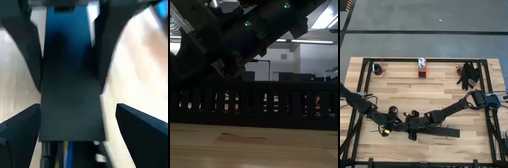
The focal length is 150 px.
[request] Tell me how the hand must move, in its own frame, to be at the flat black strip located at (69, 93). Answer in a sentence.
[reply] Shift 0.2 inches left, 0.3 inches up and 0.7 inches forward.
